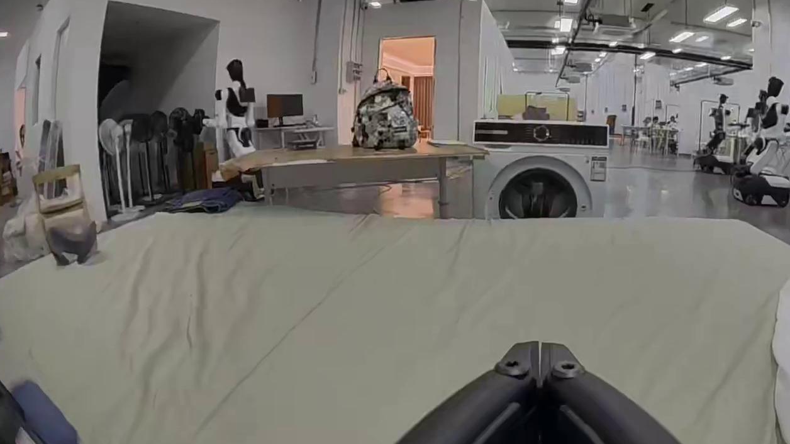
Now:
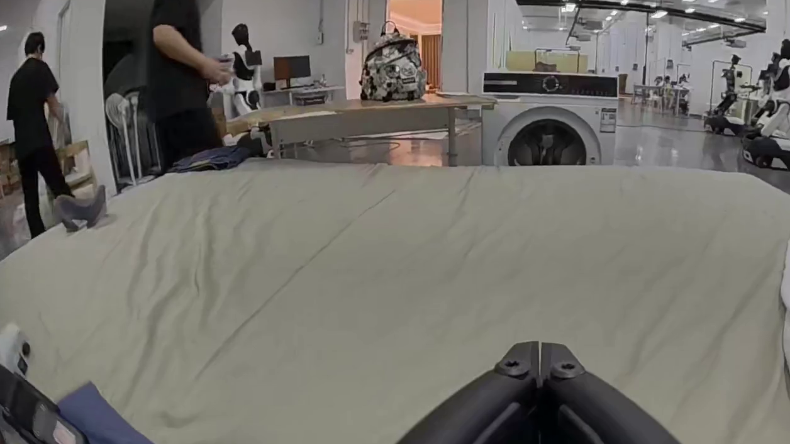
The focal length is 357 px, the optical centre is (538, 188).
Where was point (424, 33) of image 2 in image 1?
[416, 75]
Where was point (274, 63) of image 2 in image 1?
[267, 100]
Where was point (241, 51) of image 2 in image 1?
[235, 87]
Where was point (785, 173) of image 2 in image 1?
[775, 210]
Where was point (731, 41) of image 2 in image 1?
[718, 79]
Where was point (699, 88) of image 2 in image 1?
[688, 127]
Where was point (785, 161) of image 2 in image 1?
[775, 197]
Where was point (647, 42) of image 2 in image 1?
[635, 83]
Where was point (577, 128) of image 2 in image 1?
[567, 177]
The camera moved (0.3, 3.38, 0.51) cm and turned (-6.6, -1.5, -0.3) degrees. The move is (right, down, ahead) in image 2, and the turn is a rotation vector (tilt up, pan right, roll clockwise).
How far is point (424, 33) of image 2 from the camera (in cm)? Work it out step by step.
In image 1: (416, 75)
Lens distortion: too large to triangulate
Depth by eye ≈ 630.1 cm
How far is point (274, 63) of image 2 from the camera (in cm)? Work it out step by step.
In image 1: (267, 100)
Lens distortion: too large to triangulate
Depth by eye ≈ 420.5 cm
